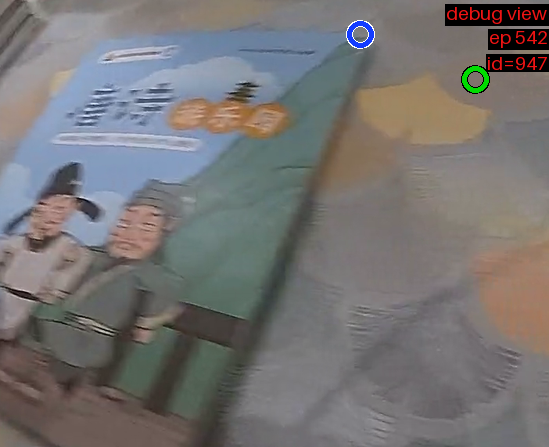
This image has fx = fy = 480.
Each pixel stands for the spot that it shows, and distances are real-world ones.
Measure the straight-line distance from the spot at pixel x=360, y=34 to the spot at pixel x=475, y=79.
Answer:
59 mm
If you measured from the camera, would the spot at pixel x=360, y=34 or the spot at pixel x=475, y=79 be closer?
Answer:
the spot at pixel x=475, y=79
